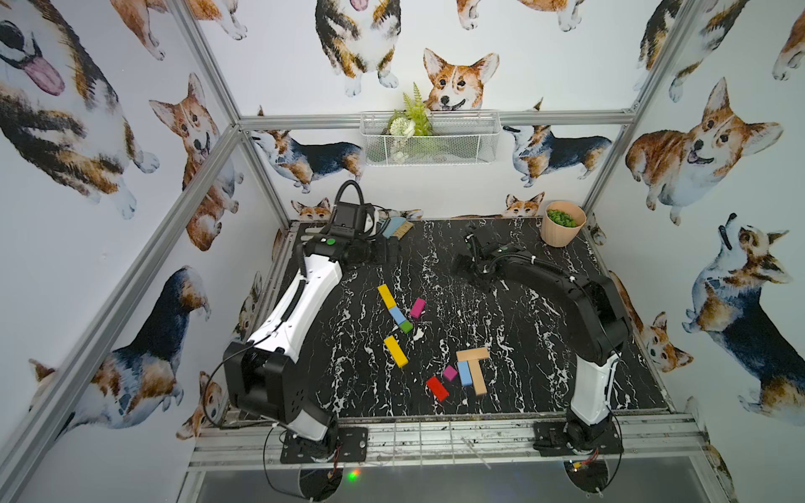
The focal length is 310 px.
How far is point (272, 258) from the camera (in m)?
1.176
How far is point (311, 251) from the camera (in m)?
0.556
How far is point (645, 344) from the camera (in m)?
0.962
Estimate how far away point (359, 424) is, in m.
0.797
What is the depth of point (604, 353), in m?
0.526
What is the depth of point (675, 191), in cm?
84.4
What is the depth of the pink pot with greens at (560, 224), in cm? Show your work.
Actual span ≈ 12.5 cm
Edges: (542, 219), (579, 230)
Apparent span = √((579 - 542)² + (230 - 219)²) = 39 px
Distance = focal length · actual span / apparent span = 310 · 12.5 / 39 = 99.4 cm
